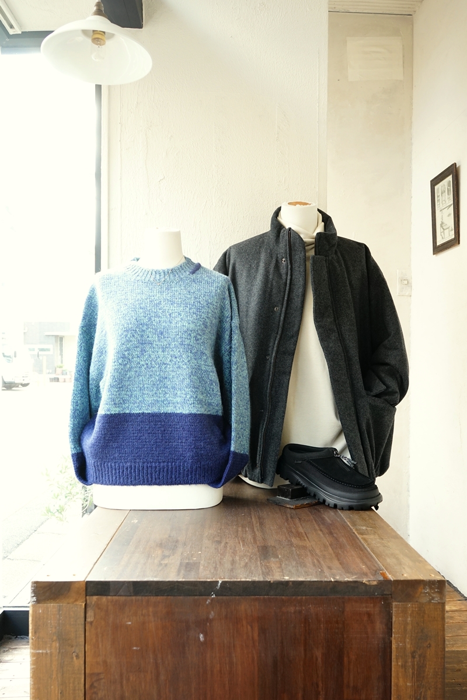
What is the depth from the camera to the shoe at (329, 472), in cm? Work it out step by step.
Edges: (283, 447), (377, 506)
Physical size parallel to the image plane ≈ 28.3 cm
Size in the image = √((377 − 283)² + (506 − 447)²) = 111 px
Focal length ≈ 540 px
Distance from the camera = focal length × physical size / size in the image = 540 × 28.3 / 111 = 137.7 cm
